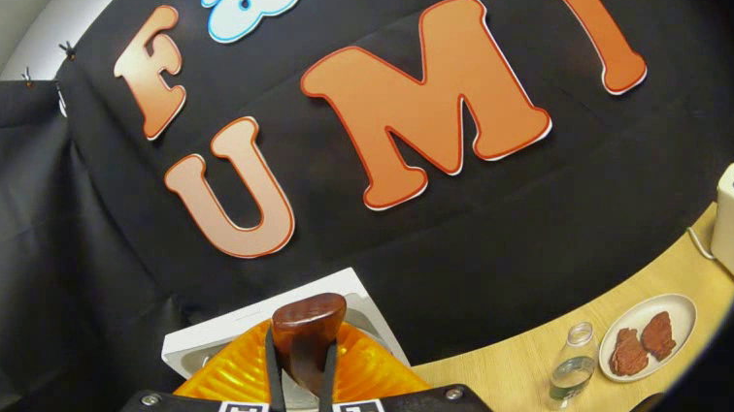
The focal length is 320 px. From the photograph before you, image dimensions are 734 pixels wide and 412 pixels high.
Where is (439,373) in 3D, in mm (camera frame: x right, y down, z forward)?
(167, 386, 543)

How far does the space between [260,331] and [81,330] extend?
2.539 ft

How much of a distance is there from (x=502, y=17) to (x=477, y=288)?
22.64 inches

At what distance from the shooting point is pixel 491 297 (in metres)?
0.59

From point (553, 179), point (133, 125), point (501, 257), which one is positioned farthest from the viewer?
point (133, 125)

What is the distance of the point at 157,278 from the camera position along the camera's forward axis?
75.3cm

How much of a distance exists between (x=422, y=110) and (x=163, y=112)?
22.95 inches

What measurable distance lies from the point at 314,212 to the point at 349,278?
349 millimetres

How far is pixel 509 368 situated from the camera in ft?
1.51

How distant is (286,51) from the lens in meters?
0.51

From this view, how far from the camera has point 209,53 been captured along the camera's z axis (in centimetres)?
53.2

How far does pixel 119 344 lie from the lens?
1.783ft

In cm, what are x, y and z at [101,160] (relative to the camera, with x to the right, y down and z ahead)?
(-77.9, -13.9, 67.4)

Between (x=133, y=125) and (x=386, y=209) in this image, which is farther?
(x=133, y=125)

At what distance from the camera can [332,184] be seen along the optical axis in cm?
57.2

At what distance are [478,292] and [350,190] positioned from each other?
350mm

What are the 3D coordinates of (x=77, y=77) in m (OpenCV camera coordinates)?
(-0.943, -0.480, 0.614)

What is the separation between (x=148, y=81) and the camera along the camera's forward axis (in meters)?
0.57

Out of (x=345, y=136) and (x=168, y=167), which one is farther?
(x=168, y=167)

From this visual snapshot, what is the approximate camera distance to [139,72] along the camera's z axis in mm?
570

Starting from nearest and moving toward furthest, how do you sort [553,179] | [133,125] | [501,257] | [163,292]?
1. [553,179]
2. [501,257]
3. [133,125]
4. [163,292]

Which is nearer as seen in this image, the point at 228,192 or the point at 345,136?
the point at 345,136

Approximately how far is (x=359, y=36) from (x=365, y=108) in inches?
5.98
